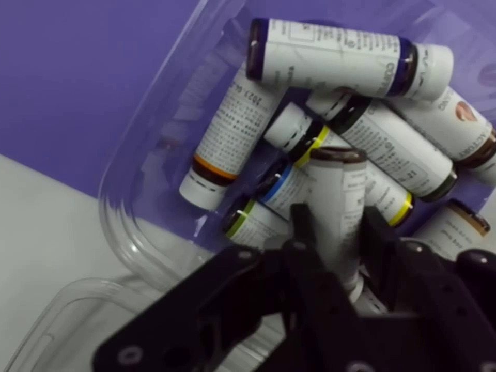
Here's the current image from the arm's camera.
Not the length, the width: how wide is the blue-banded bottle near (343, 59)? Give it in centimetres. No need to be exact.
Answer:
About 2 cm.
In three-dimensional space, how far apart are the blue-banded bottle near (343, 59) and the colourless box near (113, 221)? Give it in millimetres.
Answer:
About 146 mm.
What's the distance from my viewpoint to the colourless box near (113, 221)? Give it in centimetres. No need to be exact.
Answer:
About 21 cm.
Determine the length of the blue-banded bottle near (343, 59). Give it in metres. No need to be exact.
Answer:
About 0.08 m.
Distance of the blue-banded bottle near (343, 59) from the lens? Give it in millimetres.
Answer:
About 141 mm.
